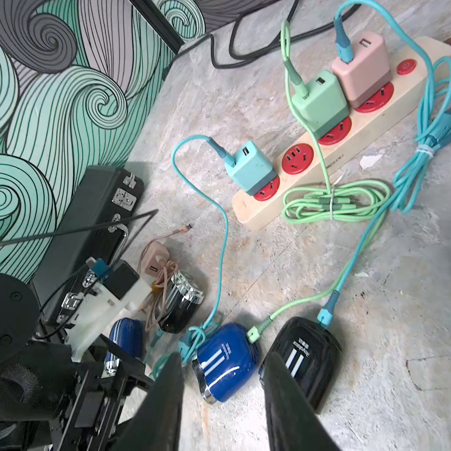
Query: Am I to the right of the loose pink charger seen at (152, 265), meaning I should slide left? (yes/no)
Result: yes
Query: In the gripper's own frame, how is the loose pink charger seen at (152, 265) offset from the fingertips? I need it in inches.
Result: Go 4.1 inches left, 5.4 inches down and 10.0 inches forward.
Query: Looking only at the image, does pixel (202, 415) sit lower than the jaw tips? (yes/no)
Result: Yes.
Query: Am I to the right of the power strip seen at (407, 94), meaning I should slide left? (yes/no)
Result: no
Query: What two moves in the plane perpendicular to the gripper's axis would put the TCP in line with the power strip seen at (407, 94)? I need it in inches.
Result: The alignment correction needed for the power strip seen at (407, 94) in the gripper frame is 6.9 inches right and 3.3 inches up.
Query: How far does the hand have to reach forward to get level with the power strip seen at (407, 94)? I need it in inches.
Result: Looks like 8.0 inches.
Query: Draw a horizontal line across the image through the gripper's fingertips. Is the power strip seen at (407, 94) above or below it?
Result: In the image, the power strip seen at (407, 94) is above the gripper's fingertips.
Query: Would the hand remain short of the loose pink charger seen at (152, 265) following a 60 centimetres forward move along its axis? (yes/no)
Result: no
